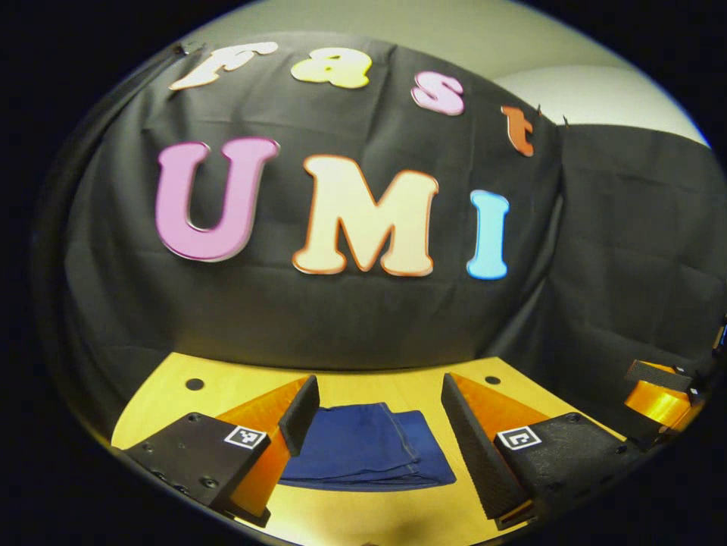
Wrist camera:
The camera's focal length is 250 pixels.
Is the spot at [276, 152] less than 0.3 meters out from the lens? no
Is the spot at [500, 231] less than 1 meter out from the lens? yes
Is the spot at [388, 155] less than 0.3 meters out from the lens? no
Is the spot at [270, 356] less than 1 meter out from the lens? yes
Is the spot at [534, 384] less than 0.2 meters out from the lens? no
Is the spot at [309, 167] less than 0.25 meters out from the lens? no
